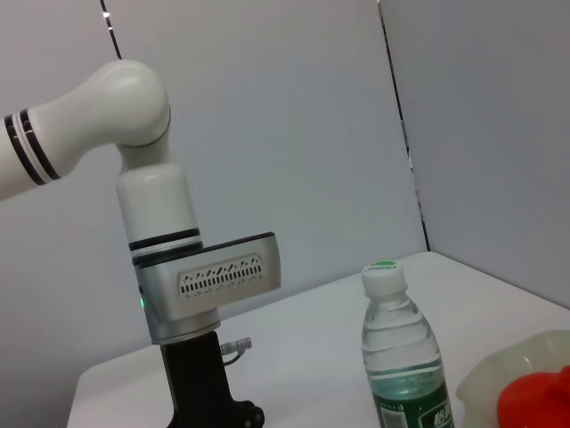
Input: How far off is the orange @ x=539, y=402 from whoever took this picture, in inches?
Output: 16.0 inches
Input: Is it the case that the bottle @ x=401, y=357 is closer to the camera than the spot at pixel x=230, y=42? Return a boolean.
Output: true
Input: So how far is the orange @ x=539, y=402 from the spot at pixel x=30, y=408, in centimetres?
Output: 72.5 centimetres
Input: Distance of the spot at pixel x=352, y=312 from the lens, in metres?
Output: 0.773 metres
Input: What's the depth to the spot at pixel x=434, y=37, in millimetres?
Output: 717 millimetres
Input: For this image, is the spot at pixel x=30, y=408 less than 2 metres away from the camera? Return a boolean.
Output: true
